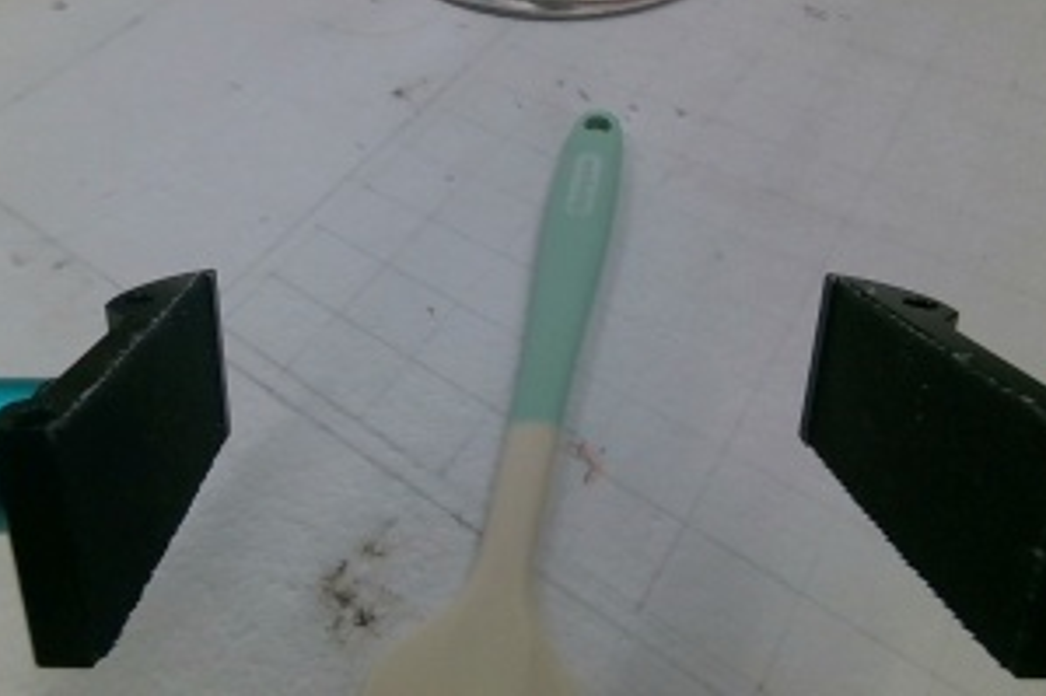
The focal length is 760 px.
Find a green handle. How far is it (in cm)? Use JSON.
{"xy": [585, 173], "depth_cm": 21.3}
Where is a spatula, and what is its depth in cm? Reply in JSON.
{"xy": [481, 652], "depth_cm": 14.3}
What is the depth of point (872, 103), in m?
0.23
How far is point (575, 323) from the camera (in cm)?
18.5
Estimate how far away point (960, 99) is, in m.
0.23
